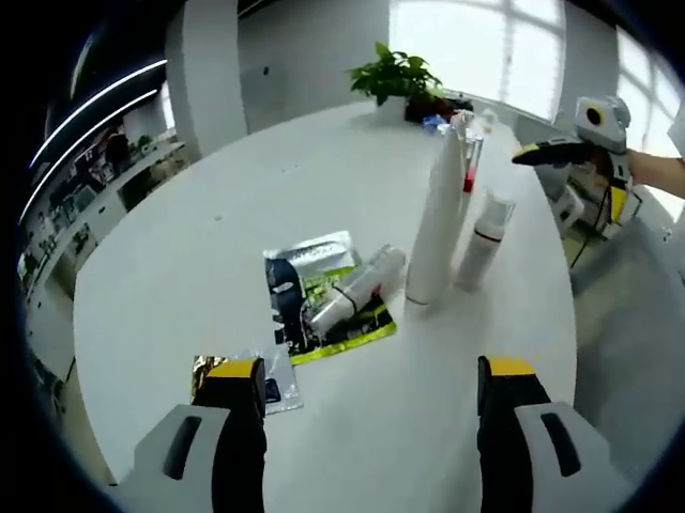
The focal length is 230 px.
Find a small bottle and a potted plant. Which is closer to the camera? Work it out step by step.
Small bottle: at (348, 296), depth ~ 20.5 cm
Potted plant: at (398, 79), depth ~ 64.0 cm
Comparison: 20.5 < 64.0
Answer: small bottle
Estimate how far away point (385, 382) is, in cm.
17.9
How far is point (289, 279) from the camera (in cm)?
25.4
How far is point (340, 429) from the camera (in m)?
0.149
